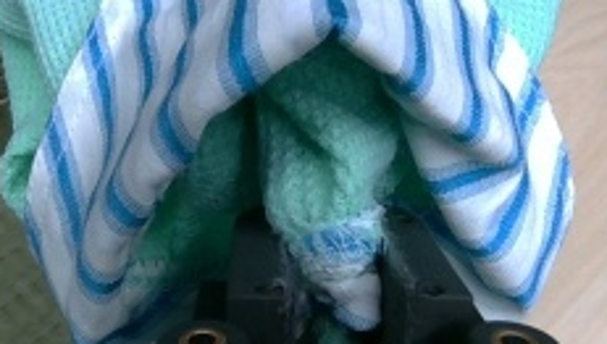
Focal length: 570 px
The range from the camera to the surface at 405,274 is 3 in.
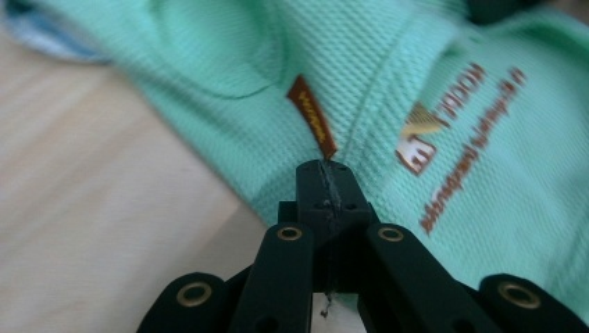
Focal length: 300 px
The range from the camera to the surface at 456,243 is 4 in.
